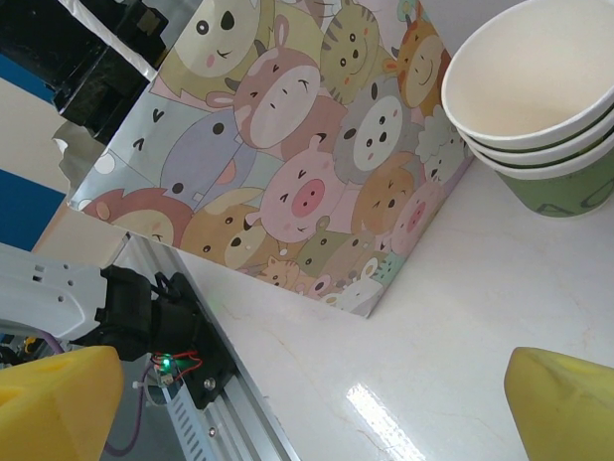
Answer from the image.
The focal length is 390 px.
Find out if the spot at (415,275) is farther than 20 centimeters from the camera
Yes.
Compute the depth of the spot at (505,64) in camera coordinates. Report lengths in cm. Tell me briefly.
Looking through the camera, the spot at (505,64) is about 23.1 centimeters away.
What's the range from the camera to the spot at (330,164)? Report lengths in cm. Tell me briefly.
The camera sees the spot at (330,164) at a depth of 23.9 centimeters.
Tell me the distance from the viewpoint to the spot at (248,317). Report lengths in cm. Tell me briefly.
In this image, the depth of the spot at (248,317) is roughly 46.1 centimeters.
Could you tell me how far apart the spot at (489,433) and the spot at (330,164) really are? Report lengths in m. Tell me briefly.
Going straight from the spot at (489,433) to the spot at (330,164) covers 0.220 meters.
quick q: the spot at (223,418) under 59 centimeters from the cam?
Yes.
